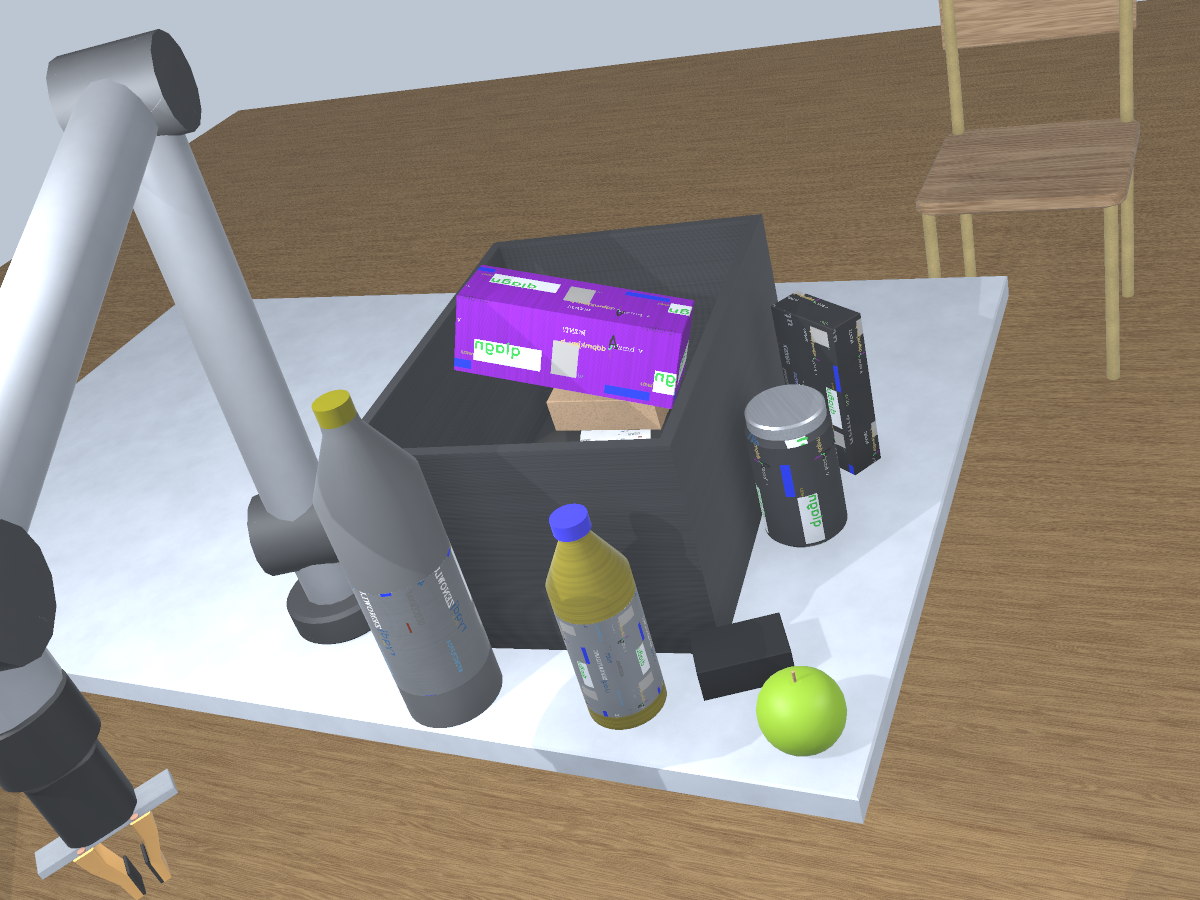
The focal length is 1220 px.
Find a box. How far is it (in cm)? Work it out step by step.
Location: (740, 655)
Edges: (695, 667), (789, 645)
Size in the image = √((789 − 695)² + (667 − 645)²) = 97 px
Physical size ≈ 7.8 cm
Distance from the camera = focal length × physical size ÷ size in the image = 1220 × 7.8 ÷ 97 = 98.1 cm
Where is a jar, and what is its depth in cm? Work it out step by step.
Location: (795, 465)
Edges: (780, 386), (812, 545)
Size in the image = √((812 − 780)² + (545 − 386)²) = 162 px
Physical size ≈ 14.9 cm
Distance from the camera = focal length × physical size ÷ size in the image = 1220 × 14.9 ÷ 162 = 112.2 cm
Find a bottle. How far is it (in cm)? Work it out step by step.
Location: (402, 568)
Edges: (347, 578), (446, 536)
Size in the image = √((446 − 347)² + (578 − 536)²) = 108 px
Physical size ≈ 8.5 cm
Distance from the camera = focal length × physical size ÷ size in the image = 1220 × 8.5 ÷ 108 = 96.0 cm
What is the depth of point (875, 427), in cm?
119.3
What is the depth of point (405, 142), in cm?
558.9
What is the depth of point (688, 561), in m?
0.988
